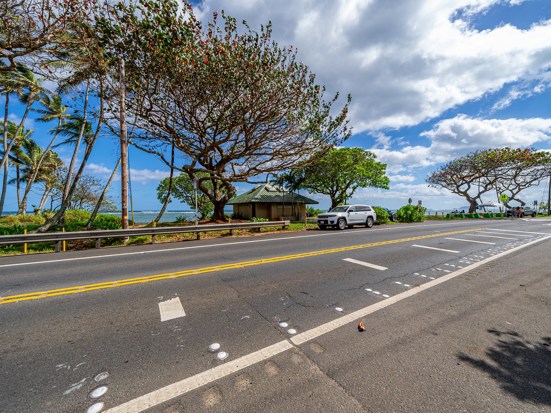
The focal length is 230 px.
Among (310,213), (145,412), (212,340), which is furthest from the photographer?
(310,213)

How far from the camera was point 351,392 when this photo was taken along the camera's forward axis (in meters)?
2.15

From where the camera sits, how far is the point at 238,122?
48.0 ft

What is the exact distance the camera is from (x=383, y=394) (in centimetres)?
213

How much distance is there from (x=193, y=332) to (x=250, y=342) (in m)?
0.84

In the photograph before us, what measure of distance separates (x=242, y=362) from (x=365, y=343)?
160 cm

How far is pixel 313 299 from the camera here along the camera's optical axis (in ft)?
14.0

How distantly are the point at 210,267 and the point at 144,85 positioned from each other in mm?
11731

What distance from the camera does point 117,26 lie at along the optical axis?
1036 centimetres

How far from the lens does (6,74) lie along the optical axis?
16.0m

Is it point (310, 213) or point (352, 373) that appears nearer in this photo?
point (352, 373)

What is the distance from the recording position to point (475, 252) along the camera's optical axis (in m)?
8.60

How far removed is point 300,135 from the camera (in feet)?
53.1

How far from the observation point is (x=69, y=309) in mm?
3849

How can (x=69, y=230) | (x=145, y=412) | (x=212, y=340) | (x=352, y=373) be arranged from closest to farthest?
(x=145, y=412) < (x=352, y=373) < (x=212, y=340) < (x=69, y=230)

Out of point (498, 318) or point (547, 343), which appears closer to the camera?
point (547, 343)

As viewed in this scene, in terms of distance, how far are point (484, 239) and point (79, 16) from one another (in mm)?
19992

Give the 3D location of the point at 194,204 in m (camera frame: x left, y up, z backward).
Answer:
(12.87, 0.43, -35.65)

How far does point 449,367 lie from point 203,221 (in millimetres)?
20426

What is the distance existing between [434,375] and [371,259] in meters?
5.21

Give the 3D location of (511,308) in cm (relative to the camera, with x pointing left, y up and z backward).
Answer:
(-421, -181, -405)

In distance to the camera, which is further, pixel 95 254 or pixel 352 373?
pixel 95 254

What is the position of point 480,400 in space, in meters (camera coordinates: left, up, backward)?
(-1.88, -1.79, -2.08)
